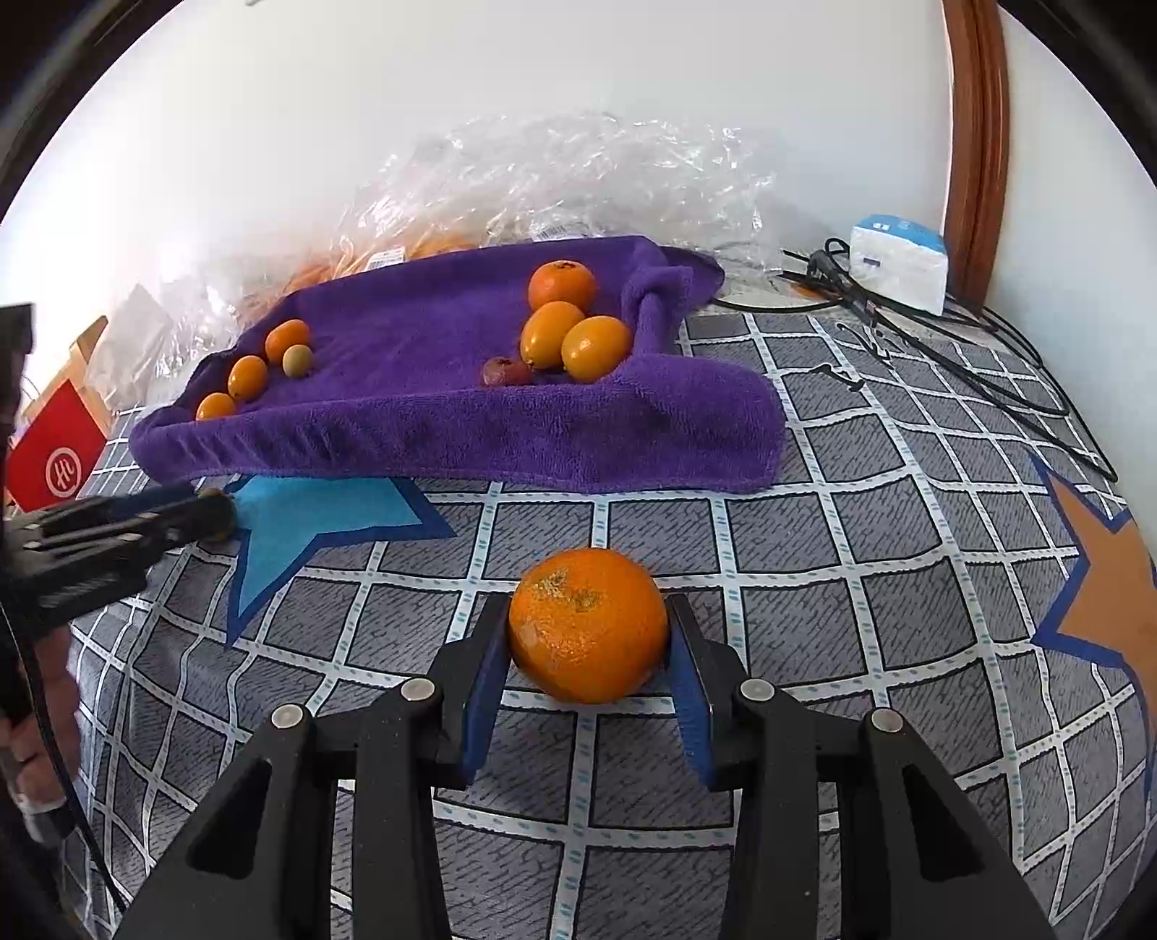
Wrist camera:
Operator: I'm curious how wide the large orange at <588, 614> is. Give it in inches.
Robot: approximately 1.5 in
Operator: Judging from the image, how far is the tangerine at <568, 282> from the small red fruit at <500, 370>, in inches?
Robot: approximately 3.5 in
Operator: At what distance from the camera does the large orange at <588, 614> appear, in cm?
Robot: approximately 9.8 cm
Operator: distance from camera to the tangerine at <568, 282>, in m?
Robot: approximately 0.241 m
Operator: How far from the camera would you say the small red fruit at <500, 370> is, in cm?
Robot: approximately 19.4 cm
